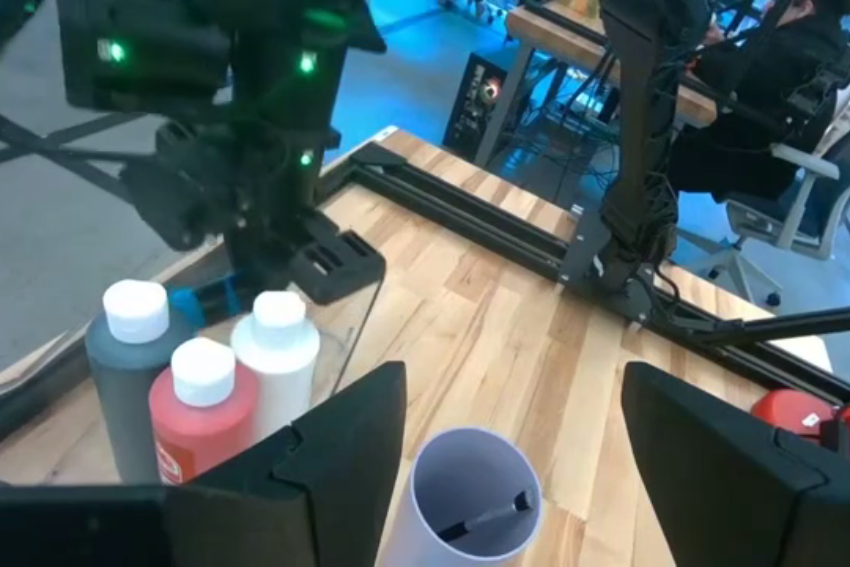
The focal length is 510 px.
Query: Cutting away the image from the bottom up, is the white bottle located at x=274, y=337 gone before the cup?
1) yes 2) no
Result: 2)
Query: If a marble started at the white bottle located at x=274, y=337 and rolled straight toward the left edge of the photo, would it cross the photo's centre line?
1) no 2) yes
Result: 1)
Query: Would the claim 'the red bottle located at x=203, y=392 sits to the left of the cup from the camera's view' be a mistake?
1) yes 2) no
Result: 2)
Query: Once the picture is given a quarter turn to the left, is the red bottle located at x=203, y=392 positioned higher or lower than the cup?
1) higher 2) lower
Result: 2)
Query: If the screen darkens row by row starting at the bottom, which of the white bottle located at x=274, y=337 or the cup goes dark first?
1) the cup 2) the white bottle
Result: 1)
